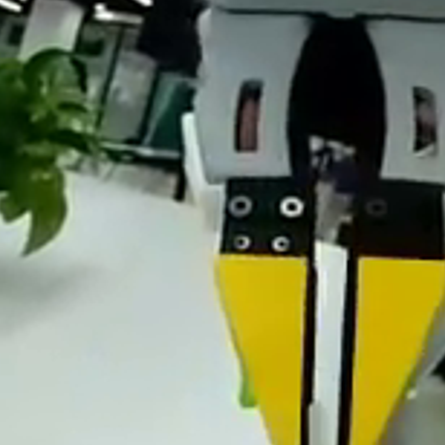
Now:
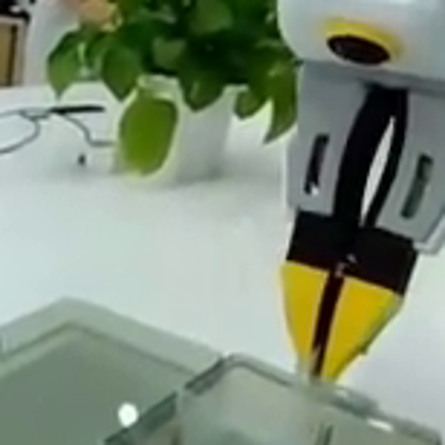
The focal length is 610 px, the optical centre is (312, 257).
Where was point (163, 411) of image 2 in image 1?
out of view
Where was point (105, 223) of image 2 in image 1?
out of view
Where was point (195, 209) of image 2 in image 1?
out of view
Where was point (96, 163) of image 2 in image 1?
out of view
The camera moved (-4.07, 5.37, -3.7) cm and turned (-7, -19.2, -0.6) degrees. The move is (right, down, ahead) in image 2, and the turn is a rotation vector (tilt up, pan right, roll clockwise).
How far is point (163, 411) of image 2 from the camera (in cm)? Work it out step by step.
In image 1: out of view, so can't triangulate
Depth by eye: about 26.0 cm
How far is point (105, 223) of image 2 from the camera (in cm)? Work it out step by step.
In image 1: out of view, so can't triangulate
Depth by eye: about 56.3 cm
